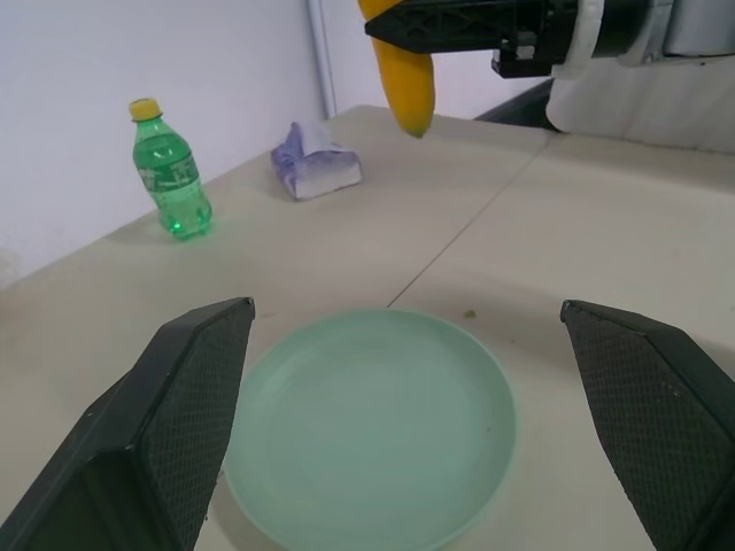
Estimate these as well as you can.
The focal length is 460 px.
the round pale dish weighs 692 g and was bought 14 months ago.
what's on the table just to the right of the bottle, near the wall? a crumpled white and purple packet is next to the bottle.
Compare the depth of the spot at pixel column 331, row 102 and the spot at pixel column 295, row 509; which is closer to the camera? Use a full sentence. Comparing the spot at pixel column 331, row 102 with the spot at pixel column 295, row 509, the nearer to the camera is the spot at pixel column 295, row 509.
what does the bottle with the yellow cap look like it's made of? see-through plastic
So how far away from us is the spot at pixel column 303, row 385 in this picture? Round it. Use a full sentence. Along the camera's viewing axis, the spot at pixel column 303, row 385 is 34 cm out.
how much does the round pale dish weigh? 692 g
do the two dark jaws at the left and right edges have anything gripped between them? no, they're open and not gripping anything.
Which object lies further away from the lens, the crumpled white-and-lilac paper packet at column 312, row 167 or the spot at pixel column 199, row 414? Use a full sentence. Seen from the camera, of the crumpled white-and-lilac paper packet at column 312, row 167 and the spot at pixel column 199, row 414 the further one is the crumpled white-and-lilac paper packet at column 312, row 167.
